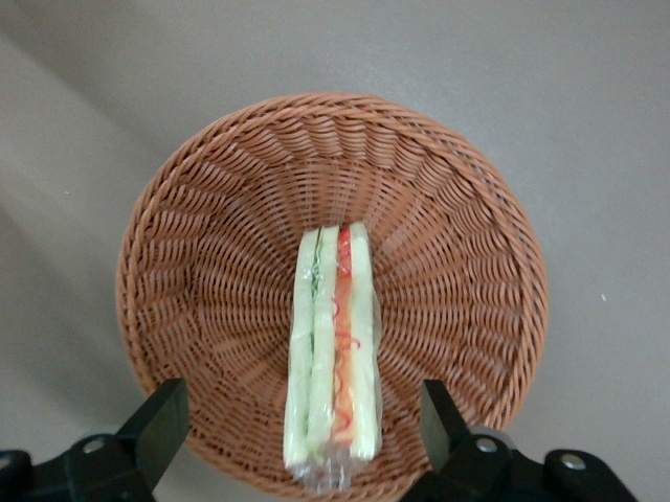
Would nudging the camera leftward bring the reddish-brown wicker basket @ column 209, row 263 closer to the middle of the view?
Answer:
Yes.
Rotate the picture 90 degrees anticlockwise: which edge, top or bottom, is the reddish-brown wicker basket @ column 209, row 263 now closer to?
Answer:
Bottom.
